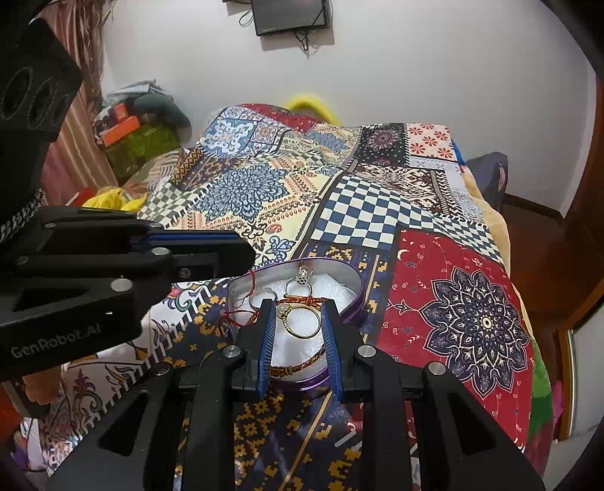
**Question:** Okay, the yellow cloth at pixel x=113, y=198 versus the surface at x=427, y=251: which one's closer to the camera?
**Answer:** surface at x=427, y=251

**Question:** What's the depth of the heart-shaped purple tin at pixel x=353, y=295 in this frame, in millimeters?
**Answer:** 155

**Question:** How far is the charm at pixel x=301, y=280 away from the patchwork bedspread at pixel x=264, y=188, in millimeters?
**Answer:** 158

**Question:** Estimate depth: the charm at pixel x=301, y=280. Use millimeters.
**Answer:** 178

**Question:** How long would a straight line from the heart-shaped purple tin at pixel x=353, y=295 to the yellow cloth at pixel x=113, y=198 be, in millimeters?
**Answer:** 752

